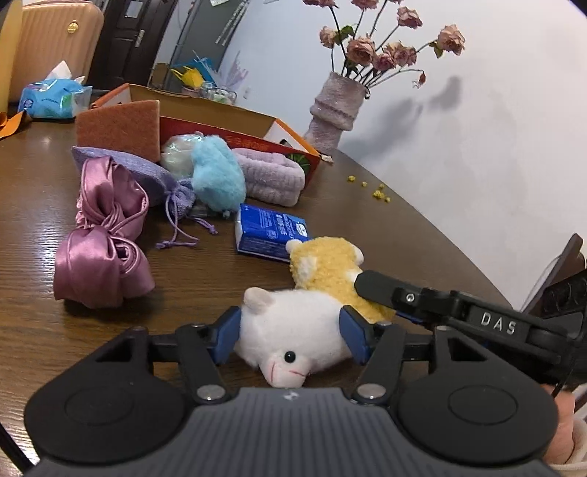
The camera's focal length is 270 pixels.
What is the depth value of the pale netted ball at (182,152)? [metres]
approximately 0.261m

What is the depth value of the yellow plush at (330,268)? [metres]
approximately 0.195m

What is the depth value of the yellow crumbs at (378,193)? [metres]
approximately 0.632m

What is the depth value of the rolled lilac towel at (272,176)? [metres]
approximately 0.333m

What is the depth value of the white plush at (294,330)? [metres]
approximately 0.137m

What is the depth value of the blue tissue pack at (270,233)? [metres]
approximately 0.248m

